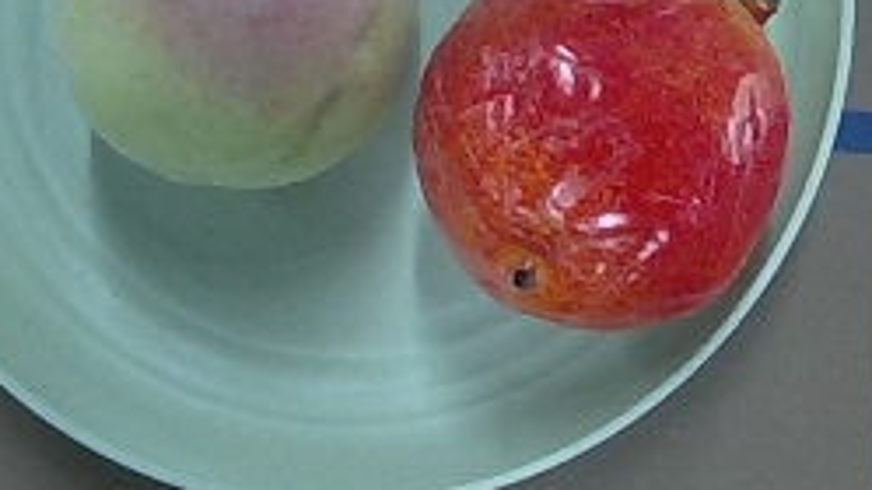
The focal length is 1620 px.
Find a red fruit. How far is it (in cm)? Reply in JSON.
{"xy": [604, 138], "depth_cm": 30.2}
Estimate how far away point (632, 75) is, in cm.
30.4
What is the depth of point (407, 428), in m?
0.378
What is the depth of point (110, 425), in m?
0.369
